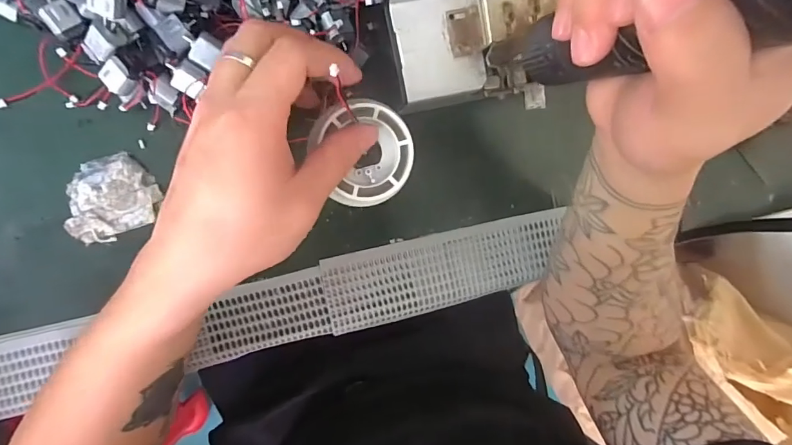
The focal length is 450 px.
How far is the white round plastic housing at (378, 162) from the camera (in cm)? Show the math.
Opposite edges: (360, 98), (360, 207)
Real span ≈ 6.2 cm
Span in pixels = 207 - 98 = 109 px
Depth = focal length · real span / span in pixels = 450 · 6.2 / 109 = 25.6 cm
